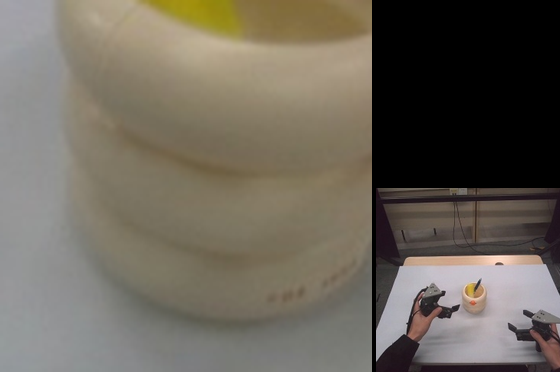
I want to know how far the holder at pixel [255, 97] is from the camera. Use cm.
14.5
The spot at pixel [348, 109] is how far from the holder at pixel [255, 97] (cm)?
2.0
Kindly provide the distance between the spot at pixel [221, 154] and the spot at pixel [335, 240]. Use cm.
5.4
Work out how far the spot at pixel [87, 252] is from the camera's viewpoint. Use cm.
22.6
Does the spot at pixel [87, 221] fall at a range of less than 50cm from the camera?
yes
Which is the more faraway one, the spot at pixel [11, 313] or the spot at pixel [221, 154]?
spot at pixel [11, 313]
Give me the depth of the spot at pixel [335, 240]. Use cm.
19.2
